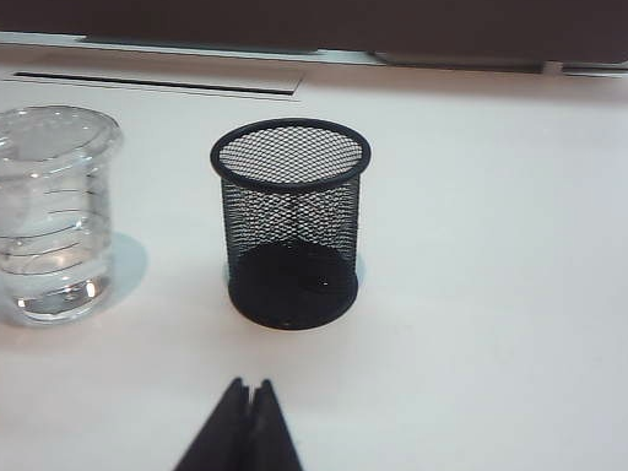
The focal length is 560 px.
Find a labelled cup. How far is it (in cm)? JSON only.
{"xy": [26, 168], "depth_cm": 27.5}
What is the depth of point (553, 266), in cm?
38.4
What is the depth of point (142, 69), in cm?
75.2
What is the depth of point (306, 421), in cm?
27.5
